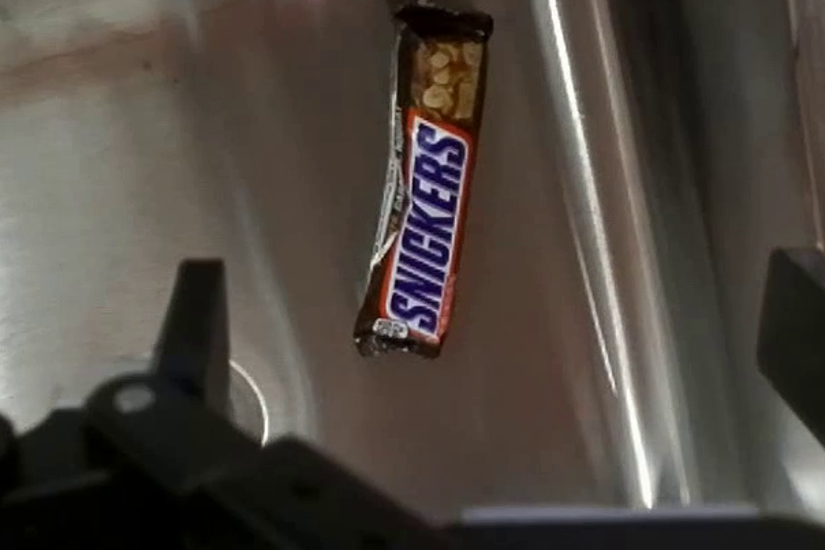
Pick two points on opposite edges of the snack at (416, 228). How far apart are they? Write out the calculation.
True size ≈ 12.8 cm
Endpoints: (400, 351), (445, 8)
Size in pixels = √((445 − 400)² + (351 − 8)²) = 346 px
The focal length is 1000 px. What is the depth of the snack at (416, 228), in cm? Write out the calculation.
Distance from the camera = focal length × true size ÷ size in pixels = 1000 × 12.8 ÷ 346 = 37.0 cm
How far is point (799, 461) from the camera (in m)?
0.302
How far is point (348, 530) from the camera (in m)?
0.087
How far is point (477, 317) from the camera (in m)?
0.383
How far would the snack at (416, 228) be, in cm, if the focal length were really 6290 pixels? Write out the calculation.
Distance from the camera = focal length × true size ÷ size in pixels = 6290 × 12.8 ÷ 346 = 232.7 cm
